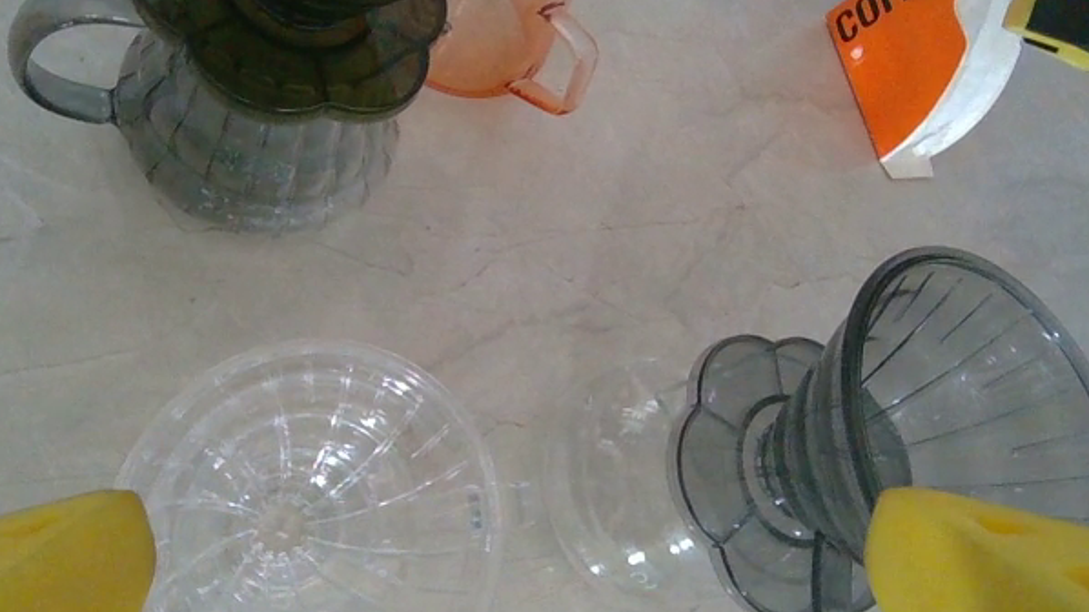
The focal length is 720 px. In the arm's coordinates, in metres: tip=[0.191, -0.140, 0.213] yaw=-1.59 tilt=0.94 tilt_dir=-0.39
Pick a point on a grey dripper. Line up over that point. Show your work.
Grey dripper: pixel (951, 421)
Where the gripper would land: (269, 550)
Error right in the image ≈ 0.174 m
Error up in the image ≈ 0.033 m
Image right, in the arm's axes = (cos(yaw), sin(yaw)) = (cos(-1.59), sin(-1.59)) = (-0.019, -1.000)
Image up, in the arm's axes = (-sin(yaw), cos(yaw)) = (1.000, -0.019)
Move = error right · image right + error up · image up = 0.174 · (-0.019, -1.000) + 0.033 · (1.000, -0.019) = (0.030, -0.175) m
Goal = tip + move = (0.191, -0.140) + (0.030, -0.175) = (0.221, -0.315) m
Distance to move = √(0.030² + (-0.175)²) = 0.178 m
Already lined up (within 0.02 m)? 0.178 ≥ 0.02, so no
